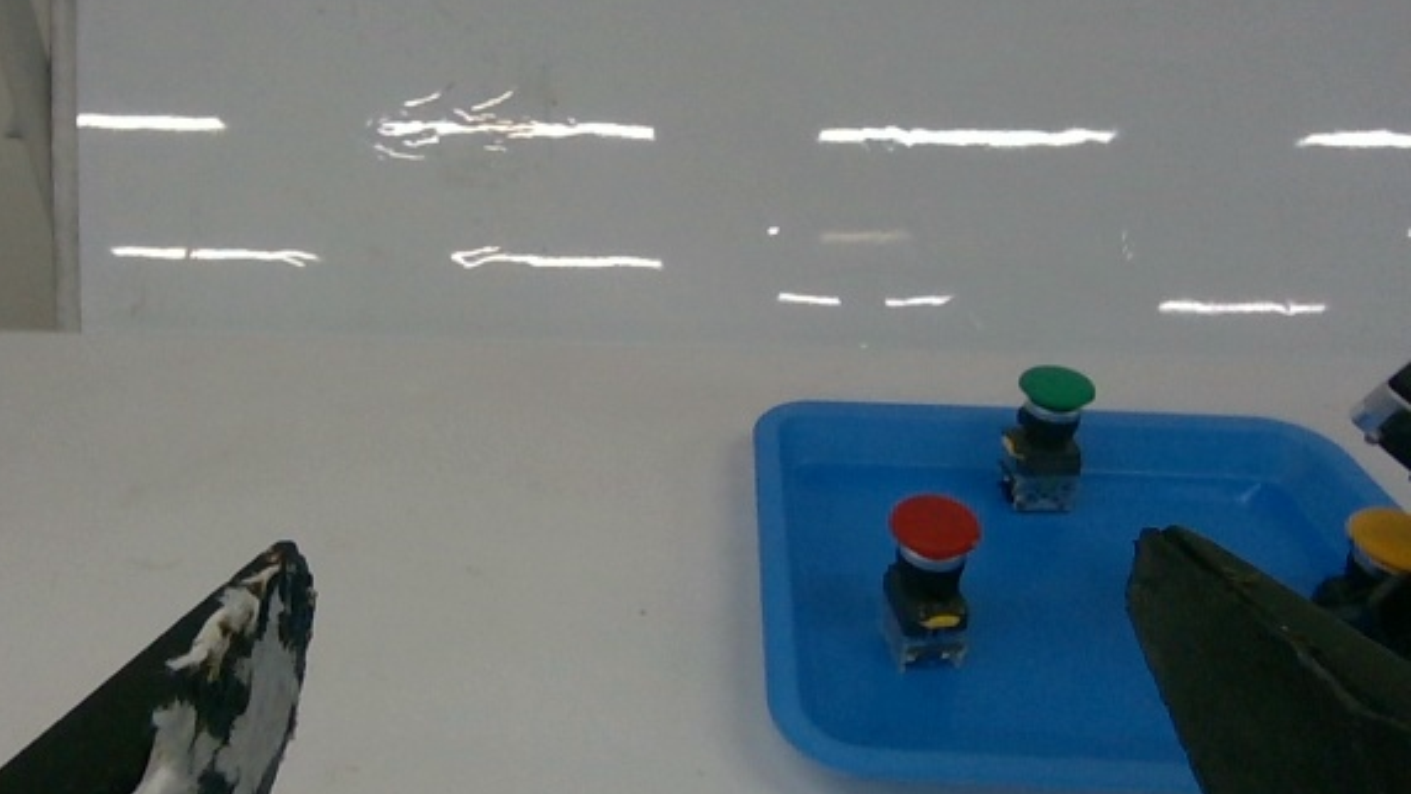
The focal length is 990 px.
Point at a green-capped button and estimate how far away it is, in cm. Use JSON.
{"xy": [1057, 388], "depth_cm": 52.2}
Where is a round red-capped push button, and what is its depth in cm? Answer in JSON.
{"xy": [936, 528], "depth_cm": 42.5}
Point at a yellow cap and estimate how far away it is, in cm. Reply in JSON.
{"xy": [1370, 536], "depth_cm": 42.2}
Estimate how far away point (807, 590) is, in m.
0.499
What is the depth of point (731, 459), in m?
0.604
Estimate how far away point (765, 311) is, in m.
0.739
